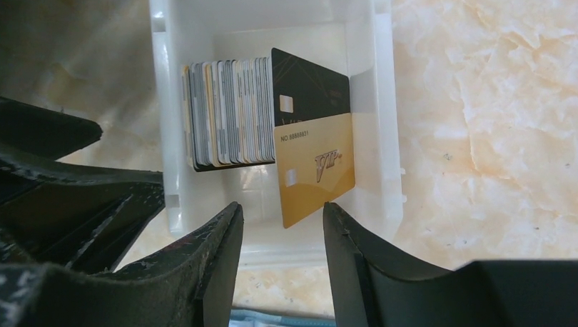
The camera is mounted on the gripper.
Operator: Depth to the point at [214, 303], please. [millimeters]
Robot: It's roughly 91 millimeters from the lens.
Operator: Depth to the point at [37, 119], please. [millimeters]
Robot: It's roughly 183 millimeters from the lens.
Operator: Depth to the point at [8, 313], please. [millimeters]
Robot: It's roughly 30 millimeters from the lens.
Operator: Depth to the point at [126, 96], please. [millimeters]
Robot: It's roughly 236 millimeters from the lens.
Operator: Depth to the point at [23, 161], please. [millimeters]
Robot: It's roughly 104 millimeters from the lens.
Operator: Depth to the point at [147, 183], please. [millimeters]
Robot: It's roughly 157 millimeters from the lens.
